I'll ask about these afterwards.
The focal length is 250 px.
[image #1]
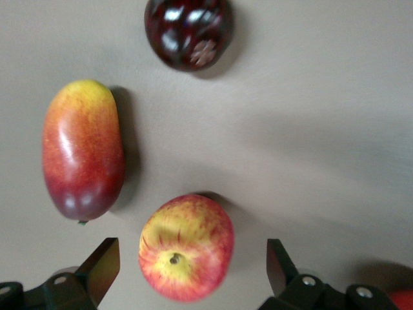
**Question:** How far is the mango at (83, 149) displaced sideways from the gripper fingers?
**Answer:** 0.085 m to the left.

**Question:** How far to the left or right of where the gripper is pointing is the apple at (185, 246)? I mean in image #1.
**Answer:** 0.005 m to the left.

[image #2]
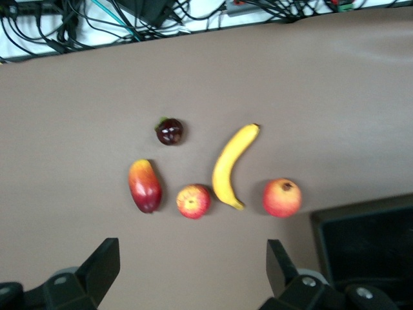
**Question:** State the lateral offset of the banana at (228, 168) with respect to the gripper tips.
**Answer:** 0.053 m to the right.

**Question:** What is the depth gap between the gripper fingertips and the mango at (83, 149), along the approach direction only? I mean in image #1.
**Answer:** Around 0.030 m.

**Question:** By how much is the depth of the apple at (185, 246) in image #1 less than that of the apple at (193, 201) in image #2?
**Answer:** 0.351 m.

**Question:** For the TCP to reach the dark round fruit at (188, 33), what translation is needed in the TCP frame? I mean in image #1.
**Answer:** 0.002 m to the left; 0.140 m up; 0.003 m forward.

